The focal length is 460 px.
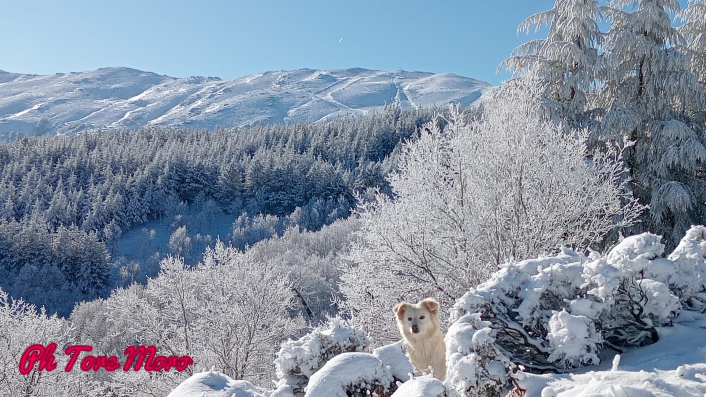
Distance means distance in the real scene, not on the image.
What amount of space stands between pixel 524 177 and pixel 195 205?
226 ft

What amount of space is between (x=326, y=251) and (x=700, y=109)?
39.6m

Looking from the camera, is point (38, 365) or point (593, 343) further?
point (38, 365)

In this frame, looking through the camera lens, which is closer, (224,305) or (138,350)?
(138,350)

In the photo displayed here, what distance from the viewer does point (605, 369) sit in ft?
12.0

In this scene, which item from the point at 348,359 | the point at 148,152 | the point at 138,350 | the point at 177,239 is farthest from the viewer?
the point at 148,152

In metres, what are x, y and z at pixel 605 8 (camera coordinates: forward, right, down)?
(12.26, 6.69, -5.05)

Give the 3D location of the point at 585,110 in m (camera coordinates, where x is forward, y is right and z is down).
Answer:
(12.62, 6.36, -2.39)

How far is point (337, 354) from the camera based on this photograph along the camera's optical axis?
13.0 feet

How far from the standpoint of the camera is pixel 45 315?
2094cm

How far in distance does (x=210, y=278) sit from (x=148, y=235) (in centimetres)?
4632

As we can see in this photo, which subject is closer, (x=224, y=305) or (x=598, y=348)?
(x=598, y=348)

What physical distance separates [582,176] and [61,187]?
234 feet

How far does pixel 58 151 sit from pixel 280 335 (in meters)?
69.4

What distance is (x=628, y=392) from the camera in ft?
8.33

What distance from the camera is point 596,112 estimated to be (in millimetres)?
12453

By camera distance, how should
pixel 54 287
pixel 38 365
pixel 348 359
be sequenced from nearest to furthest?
pixel 348 359, pixel 38 365, pixel 54 287

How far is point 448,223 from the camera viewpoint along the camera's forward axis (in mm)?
9289

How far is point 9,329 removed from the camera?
18531 mm

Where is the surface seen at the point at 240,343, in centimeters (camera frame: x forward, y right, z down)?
(1972, -479, 621)

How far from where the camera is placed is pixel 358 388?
3.24 metres

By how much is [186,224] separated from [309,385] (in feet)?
217

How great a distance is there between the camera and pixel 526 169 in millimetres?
9156
